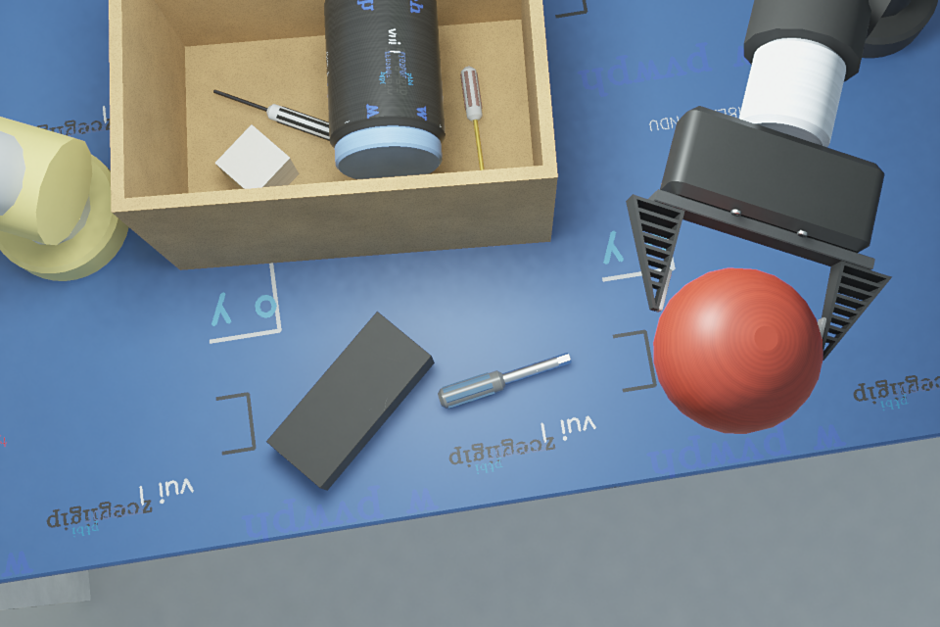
the jar at (384, 87) further from lens than the point at (104, 107)
Return a boolean. False
Distance between the point at (720, 151) and the screwdriver at (289, 118) please
Round it. Spell it out. Forty-nine centimetres.
i need the depth for the block at (257, 163)
Round it. Spell it out. Ninety-five centimetres.
Does the screwdriver at (289, 118) or the point at (667, 195) sit farther from the camera? The screwdriver at (289, 118).
Measure how far the block at (257, 163) and the point at (667, 195) are from each other. Round it. Spell it out. Forty-six centimetres.
depth from camera for the point at (213, 240)
Round it. Spell it out. Ninety centimetres.
How far does the point at (81, 272) sit from the jar at (384, 87)? Round it. Spell it out. Thirty centimetres.
